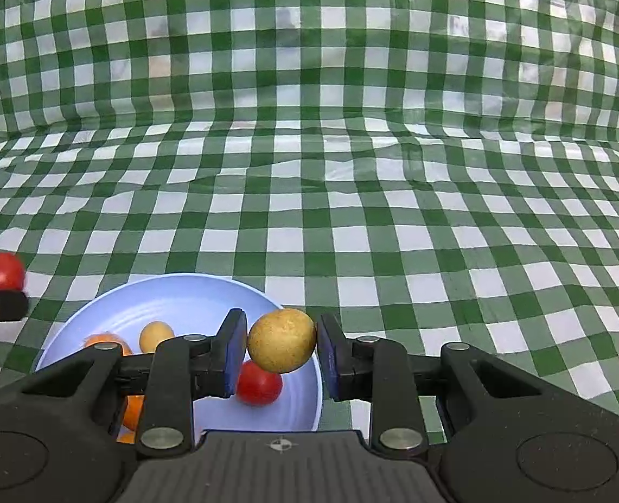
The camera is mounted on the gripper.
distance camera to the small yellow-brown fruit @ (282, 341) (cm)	14
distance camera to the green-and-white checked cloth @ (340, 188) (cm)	45
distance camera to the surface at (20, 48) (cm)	46
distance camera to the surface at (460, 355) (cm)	9
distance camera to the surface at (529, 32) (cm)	50
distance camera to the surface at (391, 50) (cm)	52
